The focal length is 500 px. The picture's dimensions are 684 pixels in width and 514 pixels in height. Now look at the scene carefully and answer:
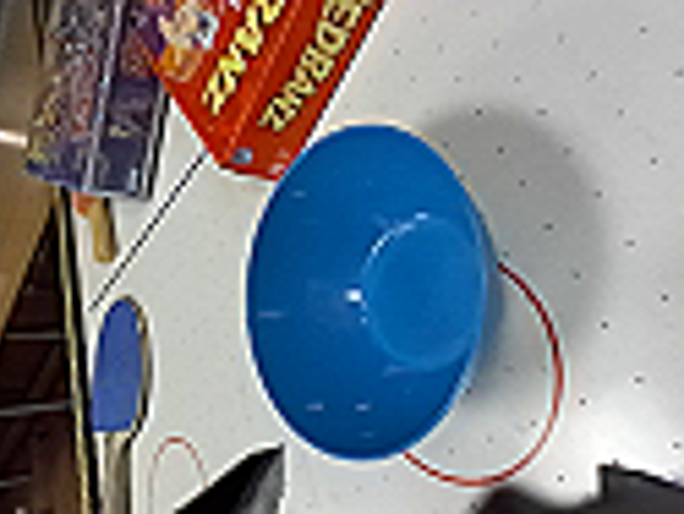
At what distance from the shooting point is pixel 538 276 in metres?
0.217

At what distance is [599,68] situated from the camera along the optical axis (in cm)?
20.4

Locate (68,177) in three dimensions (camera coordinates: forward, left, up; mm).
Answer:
(582, 312, 91)

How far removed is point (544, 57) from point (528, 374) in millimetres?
145

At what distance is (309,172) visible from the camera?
26.7 centimetres

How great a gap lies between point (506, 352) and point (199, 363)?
1.067ft

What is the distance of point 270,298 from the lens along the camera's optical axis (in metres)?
0.288

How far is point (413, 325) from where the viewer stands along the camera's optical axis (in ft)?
0.883

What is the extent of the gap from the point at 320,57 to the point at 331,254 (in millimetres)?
132

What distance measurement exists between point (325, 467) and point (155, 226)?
1.210ft

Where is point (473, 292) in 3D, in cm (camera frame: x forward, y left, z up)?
(24.2, -6.5, -1.8)

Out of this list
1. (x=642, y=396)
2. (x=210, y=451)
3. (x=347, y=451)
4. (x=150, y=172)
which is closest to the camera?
(x=642, y=396)

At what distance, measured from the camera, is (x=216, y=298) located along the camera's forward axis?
1.474 ft

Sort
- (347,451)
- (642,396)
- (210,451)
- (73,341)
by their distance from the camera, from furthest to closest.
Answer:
(73,341), (210,451), (347,451), (642,396)

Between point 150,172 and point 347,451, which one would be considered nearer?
point 347,451

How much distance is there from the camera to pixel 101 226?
671 mm

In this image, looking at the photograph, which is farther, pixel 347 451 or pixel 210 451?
pixel 210 451

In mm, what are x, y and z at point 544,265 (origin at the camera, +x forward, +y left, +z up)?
(215, -90, -4)

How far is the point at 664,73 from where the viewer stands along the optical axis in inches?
7.31

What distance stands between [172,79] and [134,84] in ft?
0.448

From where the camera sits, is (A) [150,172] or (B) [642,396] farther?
(A) [150,172]

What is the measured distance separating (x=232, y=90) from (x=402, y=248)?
6.96 inches

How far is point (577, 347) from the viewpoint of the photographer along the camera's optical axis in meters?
0.201
